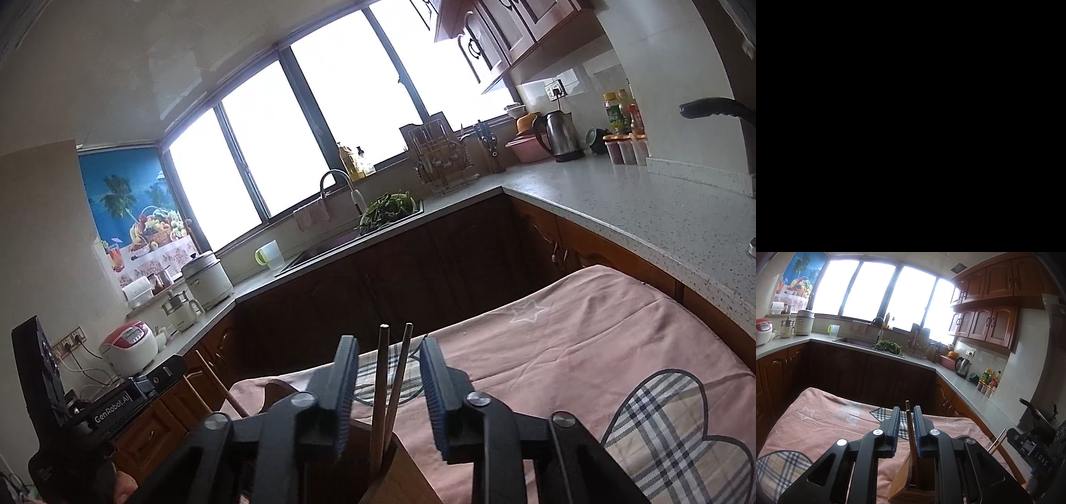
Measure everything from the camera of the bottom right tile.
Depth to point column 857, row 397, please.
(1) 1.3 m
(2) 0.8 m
1
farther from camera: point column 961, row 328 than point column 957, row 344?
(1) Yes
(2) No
2
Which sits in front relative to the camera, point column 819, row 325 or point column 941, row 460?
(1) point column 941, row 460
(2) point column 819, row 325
1
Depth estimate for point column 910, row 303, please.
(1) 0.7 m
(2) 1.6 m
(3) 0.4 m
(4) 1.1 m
2
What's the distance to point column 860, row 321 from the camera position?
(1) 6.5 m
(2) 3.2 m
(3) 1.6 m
3
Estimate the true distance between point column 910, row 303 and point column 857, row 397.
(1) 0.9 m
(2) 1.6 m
2
